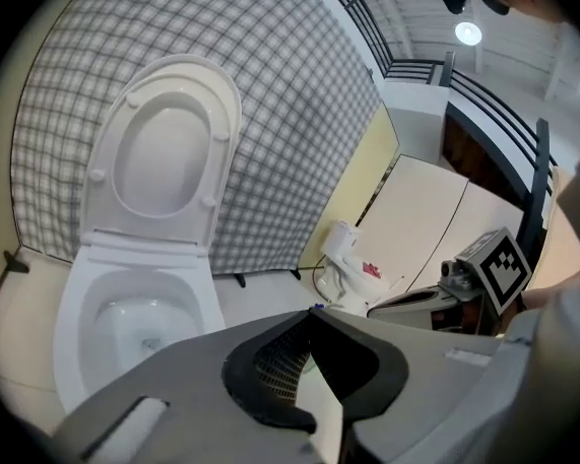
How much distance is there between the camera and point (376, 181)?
4.811ft

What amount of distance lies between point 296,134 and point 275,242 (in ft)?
2.306

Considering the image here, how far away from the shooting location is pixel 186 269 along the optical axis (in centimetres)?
38.5

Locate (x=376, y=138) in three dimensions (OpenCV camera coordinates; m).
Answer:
(0.765, -0.845, 1.127)

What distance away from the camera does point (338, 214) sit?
4.483 ft

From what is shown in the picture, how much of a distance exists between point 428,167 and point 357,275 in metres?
1.536

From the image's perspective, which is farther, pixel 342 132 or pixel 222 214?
pixel 342 132

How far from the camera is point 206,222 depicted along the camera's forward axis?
438 millimetres

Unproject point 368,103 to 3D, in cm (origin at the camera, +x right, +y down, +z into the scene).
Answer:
(58.5, -99.6, 87.8)

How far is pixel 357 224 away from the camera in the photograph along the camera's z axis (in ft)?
5.719

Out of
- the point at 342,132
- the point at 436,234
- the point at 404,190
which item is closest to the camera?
the point at 342,132

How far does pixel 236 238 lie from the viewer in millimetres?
874

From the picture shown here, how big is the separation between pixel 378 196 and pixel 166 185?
6.248ft

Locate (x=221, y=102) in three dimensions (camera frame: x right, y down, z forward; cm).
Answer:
(-18.6, -34.1, 31.7)

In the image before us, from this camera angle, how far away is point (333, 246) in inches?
48.58

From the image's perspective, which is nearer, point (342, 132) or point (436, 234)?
point (342, 132)

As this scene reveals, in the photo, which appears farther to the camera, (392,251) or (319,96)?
(392,251)

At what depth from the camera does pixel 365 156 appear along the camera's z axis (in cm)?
116.9

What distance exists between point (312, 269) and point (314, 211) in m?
0.722

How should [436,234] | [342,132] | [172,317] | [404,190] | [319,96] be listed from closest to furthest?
[172,317], [319,96], [342,132], [436,234], [404,190]

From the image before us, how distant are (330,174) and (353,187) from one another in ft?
1.229

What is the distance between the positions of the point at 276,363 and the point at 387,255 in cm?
177.2

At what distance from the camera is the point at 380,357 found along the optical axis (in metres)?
0.043
